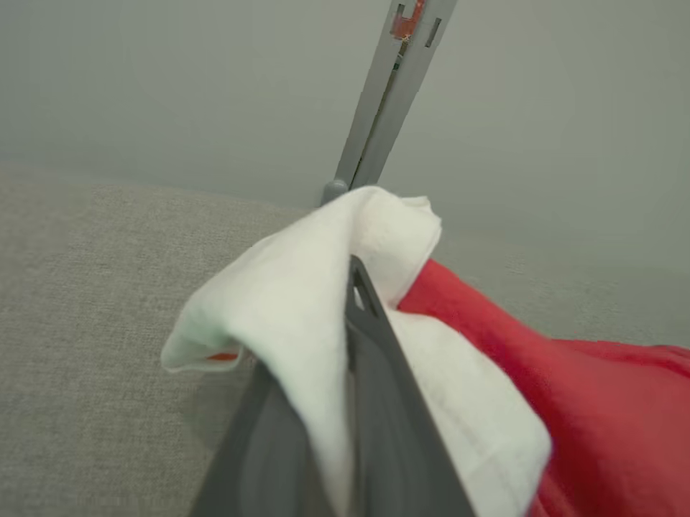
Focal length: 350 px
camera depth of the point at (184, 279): 19.8 cm
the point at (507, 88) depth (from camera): 50.7 cm
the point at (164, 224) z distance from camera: 22.8 cm
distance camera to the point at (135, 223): 22.1 cm
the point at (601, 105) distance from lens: 53.8 cm
